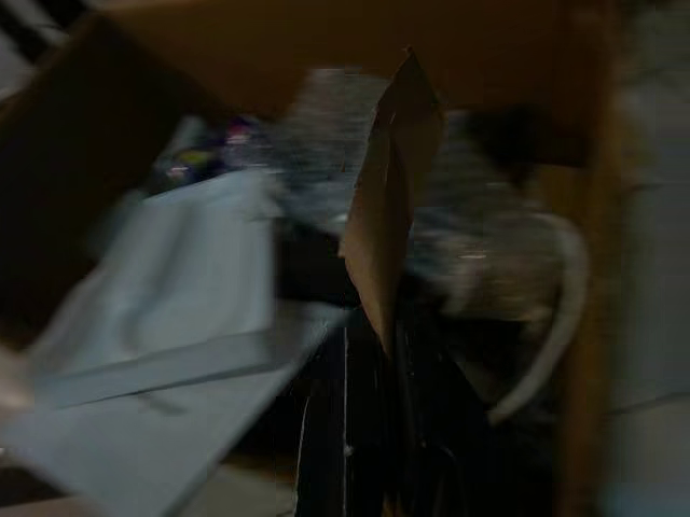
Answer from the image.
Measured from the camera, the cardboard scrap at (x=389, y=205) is 8.9 cm away.
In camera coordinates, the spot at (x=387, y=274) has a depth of 8.7 cm.
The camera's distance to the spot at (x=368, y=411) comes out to 6.5 cm.
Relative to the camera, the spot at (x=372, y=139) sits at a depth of 9.0 cm.
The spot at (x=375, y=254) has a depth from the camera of 8.6 cm.
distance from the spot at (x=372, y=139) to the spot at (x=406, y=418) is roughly 5.4 cm
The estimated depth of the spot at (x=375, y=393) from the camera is 6.8 cm.
